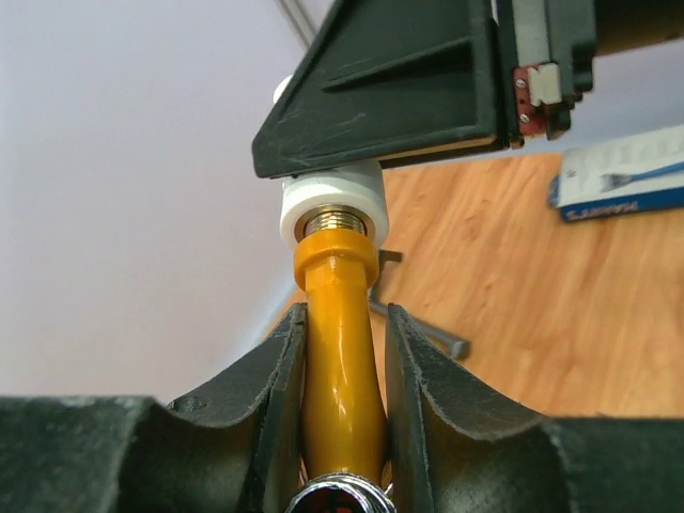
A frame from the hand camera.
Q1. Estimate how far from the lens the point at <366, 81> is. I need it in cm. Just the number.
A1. 13.1

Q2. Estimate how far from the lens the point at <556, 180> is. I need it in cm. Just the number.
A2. 61.2

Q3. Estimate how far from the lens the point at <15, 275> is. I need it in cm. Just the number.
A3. 52.7

